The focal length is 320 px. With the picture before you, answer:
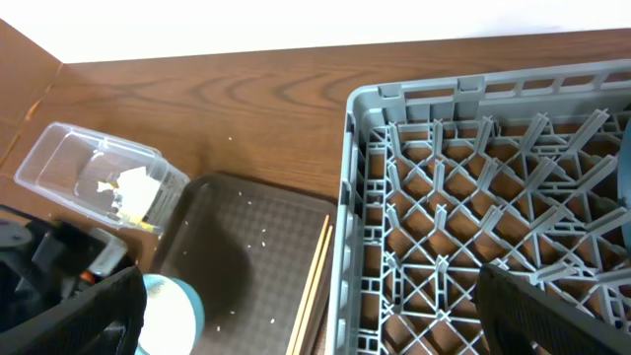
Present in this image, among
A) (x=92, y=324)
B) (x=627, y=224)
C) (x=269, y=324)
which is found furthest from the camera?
(x=269, y=324)

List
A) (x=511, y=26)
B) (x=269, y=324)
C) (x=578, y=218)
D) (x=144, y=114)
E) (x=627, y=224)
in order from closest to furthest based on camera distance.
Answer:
(x=627, y=224) → (x=578, y=218) → (x=269, y=324) → (x=511, y=26) → (x=144, y=114)

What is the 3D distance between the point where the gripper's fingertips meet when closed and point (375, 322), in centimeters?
33.7

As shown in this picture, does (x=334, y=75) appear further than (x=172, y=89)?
No

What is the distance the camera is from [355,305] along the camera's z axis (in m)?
0.381

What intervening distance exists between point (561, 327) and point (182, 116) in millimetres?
690

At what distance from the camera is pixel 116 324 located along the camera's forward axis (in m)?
0.073

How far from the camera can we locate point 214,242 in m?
0.512

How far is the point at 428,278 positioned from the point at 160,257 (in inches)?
16.58

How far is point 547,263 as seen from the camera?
35.7 cm

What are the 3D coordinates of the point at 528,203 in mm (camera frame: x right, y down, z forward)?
(259, 33, 380)

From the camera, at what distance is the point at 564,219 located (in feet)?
1.201

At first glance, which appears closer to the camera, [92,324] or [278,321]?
[92,324]

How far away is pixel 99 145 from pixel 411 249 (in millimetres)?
643

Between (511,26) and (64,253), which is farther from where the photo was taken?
(511,26)

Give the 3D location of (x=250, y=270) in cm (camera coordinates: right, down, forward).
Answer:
(-9.1, 14.0, 47.3)

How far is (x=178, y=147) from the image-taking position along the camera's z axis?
0.625m

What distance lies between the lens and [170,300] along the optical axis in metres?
0.403

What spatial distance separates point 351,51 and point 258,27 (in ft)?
0.598

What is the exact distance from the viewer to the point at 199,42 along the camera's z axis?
68.8cm

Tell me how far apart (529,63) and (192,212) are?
57.9 centimetres

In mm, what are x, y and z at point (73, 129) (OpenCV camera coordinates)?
(-473, -91, 628)

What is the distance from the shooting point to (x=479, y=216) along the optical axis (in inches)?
15.79

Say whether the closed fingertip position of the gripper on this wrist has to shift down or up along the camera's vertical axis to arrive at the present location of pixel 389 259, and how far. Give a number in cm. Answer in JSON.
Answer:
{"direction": "down", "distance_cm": 6.1}

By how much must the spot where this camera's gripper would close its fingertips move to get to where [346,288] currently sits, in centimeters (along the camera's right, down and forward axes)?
(3.8, 9.2, 26.4)

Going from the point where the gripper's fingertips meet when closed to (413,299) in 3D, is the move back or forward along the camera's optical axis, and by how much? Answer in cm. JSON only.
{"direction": "forward", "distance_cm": 29.1}

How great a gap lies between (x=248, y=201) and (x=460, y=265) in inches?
12.63
